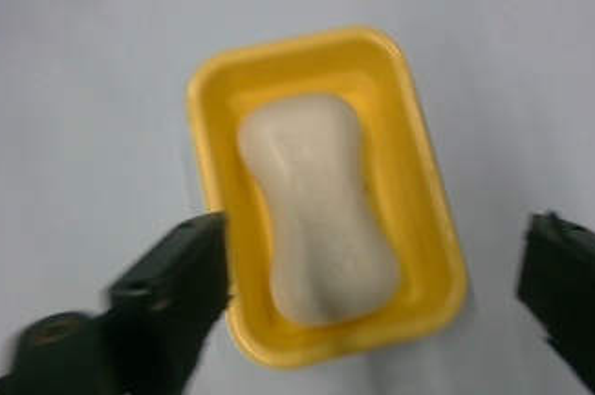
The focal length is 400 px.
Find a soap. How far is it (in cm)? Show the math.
Position in the image: (323, 211)
Edge pixels: (293, 98), (345, 321)
Apparent size = √((345 - 293)² + (321 - 98)²) = 229 px
True size ≈ 8.9 cm
Depth = focal length · true size / apparent size = 400 · 8.9 / 229 = 15.5 cm
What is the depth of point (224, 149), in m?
0.167
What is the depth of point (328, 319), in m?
0.149
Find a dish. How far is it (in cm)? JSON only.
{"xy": [213, 117], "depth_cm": 16.6}
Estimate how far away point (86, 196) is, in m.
0.188
